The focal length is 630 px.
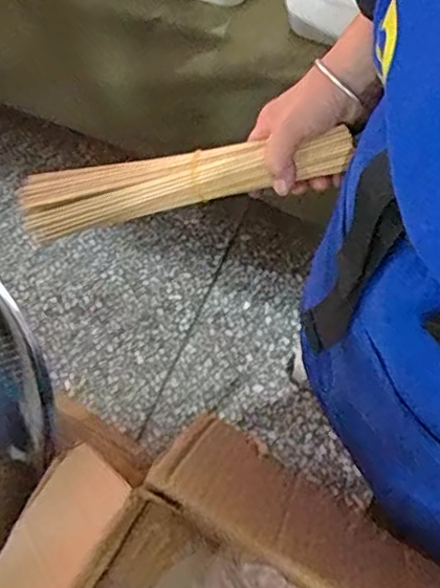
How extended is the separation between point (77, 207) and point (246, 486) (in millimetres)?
277

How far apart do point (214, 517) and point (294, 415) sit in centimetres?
72.8

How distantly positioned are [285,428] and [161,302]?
1.120 ft

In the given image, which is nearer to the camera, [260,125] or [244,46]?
[260,125]

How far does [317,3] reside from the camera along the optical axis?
2.442 ft

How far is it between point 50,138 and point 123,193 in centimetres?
100.4

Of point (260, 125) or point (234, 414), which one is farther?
point (234, 414)

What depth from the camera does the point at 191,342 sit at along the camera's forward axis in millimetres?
1286

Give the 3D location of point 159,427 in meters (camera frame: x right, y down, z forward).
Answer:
(-0.114, 0.241, 1.230)

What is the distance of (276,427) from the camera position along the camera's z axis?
1.225 m

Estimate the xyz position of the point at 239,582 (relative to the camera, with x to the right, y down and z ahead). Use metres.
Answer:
(0.013, 0.207, 0.507)

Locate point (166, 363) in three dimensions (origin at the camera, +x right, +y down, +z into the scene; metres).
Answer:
(-0.107, 0.130, 1.270)

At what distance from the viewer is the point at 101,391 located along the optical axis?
1249mm

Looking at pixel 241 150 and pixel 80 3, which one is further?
pixel 80 3

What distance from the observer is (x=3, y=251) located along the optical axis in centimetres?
136.2

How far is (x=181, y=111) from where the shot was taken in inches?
41.12

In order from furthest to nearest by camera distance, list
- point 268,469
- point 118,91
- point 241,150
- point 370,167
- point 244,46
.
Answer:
point 118,91
point 244,46
point 268,469
point 241,150
point 370,167

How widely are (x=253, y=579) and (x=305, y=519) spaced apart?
0.243 ft

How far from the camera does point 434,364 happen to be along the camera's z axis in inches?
13.59

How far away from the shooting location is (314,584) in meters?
0.499

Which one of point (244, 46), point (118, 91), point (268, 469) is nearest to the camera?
point (268, 469)

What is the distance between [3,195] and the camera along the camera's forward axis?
1.409 metres

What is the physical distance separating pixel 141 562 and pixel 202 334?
0.709 m
